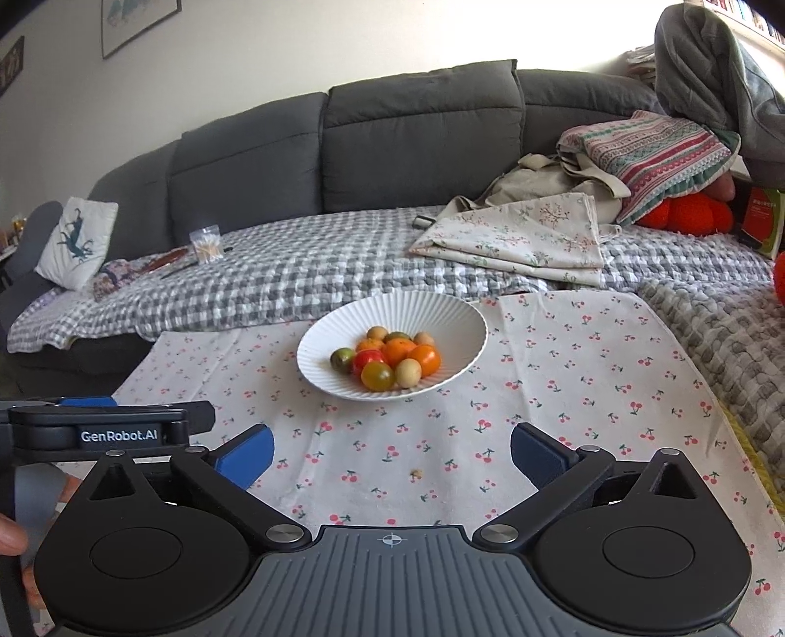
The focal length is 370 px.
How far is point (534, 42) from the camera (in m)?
0.86
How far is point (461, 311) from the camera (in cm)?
43.8
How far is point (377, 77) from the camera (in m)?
1.00
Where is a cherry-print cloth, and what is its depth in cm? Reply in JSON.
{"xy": [587, 366], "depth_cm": 36.0}
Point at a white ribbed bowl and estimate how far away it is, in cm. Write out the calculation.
Position in the image: (456, 326)
Opposite edges: (298, 365), (486, 326)
Span in the image = √((486 - 298)² + (365 - 326)²) = 192 px
Actual span ≈ 20.9 cm
Distance = focal length × actual span / span in the image = 370 × 20.9 / 192 = 40.3 cm
